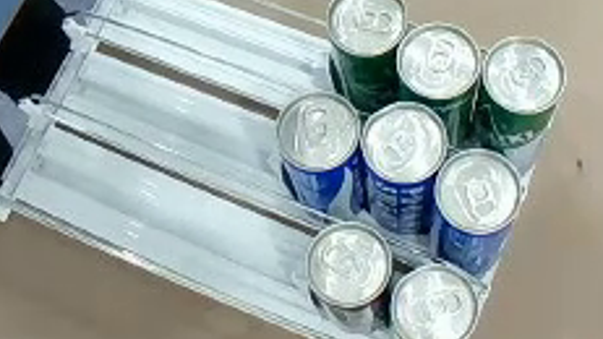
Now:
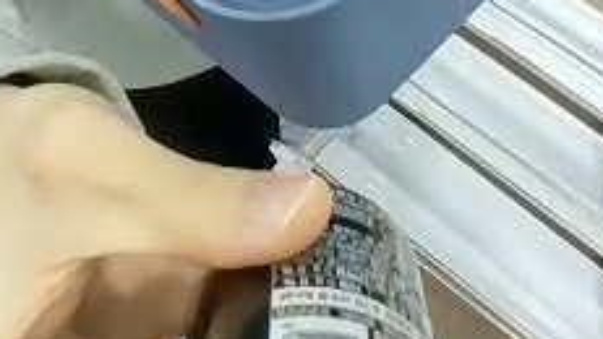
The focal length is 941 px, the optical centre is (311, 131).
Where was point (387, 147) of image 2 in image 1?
[75, 168]
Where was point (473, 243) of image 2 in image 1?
[160, 227]
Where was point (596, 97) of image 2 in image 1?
[233, 78]
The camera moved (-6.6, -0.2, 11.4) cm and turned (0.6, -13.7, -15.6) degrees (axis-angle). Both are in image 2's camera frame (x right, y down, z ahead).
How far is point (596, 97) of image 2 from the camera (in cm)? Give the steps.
Match in image 1: (233, 78)
Lens distortion: too large to triangulate
Depth by eye ≈ 61.2 cm
